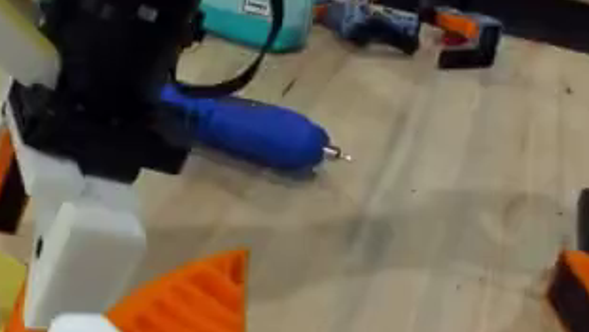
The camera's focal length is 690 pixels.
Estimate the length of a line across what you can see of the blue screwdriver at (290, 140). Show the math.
True span ≈ 14.5 cm
Endpoints: (187, 115), (349, 155)
Span in pixels = √((349 - 187)² + (155 - 115)²) = 167 px
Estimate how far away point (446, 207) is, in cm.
54.2
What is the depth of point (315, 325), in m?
0.416
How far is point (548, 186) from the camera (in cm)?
58.5
